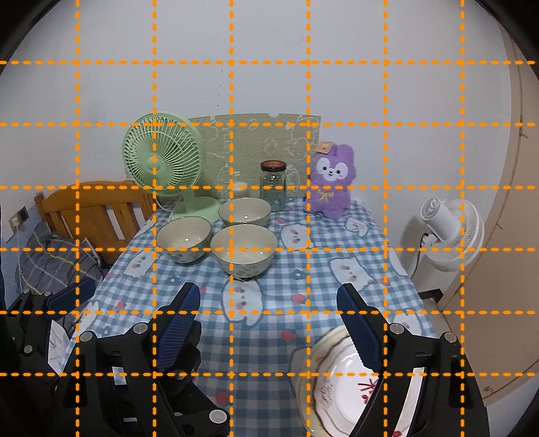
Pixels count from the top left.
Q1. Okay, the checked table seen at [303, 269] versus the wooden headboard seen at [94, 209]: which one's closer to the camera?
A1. the checked table

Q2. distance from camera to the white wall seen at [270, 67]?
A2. around 45.5 centimetres

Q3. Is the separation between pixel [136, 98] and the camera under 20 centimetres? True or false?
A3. false

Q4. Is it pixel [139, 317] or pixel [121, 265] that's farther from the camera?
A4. pixel [121, 265]

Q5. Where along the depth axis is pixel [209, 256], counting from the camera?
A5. around 45.6 centimetres

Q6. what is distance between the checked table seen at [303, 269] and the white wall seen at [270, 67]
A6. around 55.0 centimetres

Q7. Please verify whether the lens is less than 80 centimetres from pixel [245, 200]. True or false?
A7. true

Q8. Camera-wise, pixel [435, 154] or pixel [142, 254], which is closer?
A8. pixel [142, 254]

